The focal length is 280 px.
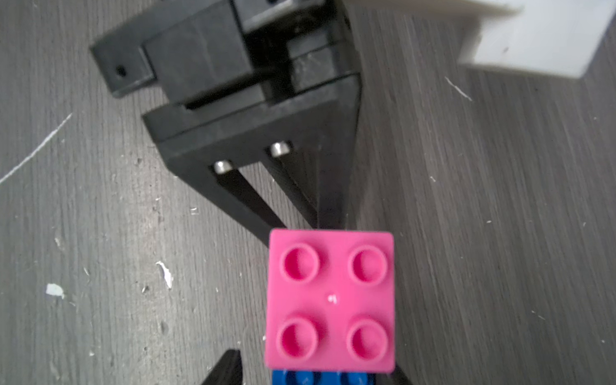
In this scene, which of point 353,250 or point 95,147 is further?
point 95,147

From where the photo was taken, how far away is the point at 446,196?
17.0 cm

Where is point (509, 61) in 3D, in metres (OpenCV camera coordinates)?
(0.062, -0.037, 0.084)

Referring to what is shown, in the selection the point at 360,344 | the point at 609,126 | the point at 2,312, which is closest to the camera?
the point at 360,344

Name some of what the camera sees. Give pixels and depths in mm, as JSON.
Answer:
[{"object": "pink brick", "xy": [330, 298], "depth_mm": 68}]

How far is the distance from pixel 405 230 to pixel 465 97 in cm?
9.4

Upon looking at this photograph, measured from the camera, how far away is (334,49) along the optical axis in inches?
3.15

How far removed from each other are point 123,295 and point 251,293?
7.1 centimetres

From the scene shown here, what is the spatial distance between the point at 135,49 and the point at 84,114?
13.4 cm

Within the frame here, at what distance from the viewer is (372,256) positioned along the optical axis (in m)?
0.069

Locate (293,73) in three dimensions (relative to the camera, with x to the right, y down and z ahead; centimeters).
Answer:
(-0.4, -3.2, 8.1)

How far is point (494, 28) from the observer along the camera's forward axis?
8.3cm

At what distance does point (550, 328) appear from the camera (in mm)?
157

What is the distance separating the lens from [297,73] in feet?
0.264

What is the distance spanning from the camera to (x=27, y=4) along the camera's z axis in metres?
0.189

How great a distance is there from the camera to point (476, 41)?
87mm

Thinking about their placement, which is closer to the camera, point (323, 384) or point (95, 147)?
point (323, 384)

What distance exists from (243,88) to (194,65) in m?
0.013
